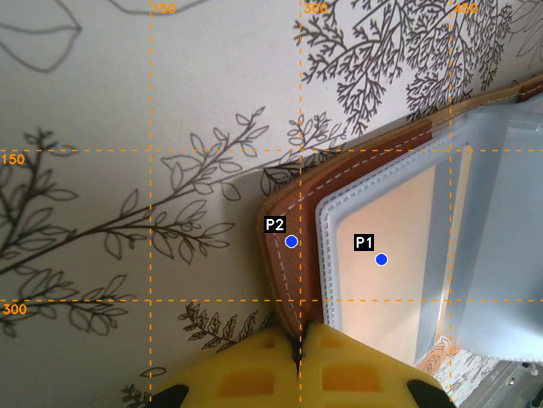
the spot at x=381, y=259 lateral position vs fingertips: Right by 0.9 in
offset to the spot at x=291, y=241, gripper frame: Left by 0.1 in; up by 1.4 in; back by 0.3 in
